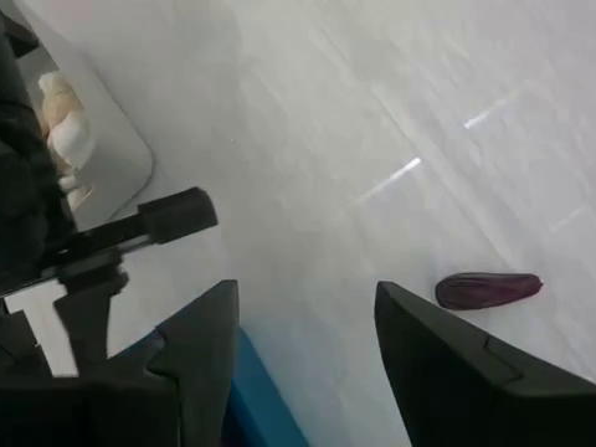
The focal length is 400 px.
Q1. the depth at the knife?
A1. not in this picture

